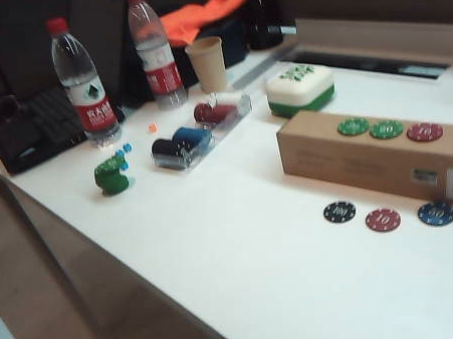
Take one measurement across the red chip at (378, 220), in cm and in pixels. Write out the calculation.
True size ≈ 3.7 cm
Endpoints: (366, 220), (400, 220)
Size in the image = 400 − 366 = 34 px
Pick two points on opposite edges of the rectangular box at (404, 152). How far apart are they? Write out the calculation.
True size ≈ 8.9 cm
Endpoints: (400, 193), (408, 121)
Size in the image = √((408 − 400)² + (193 − 121)²) = 72 px
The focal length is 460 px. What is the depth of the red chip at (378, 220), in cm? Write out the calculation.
Distance from the camera = focal length × true size / size in the image = 460 × 3.7 / 34 = 50.1 cm
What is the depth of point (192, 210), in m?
0.634
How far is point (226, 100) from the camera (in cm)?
80.5
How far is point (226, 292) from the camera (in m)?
0.498
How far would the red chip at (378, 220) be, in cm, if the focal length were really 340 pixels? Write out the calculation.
Distance from the camera = focal length × true size / size in the image = 340 × 3.7 / 34 = 37.0 cm
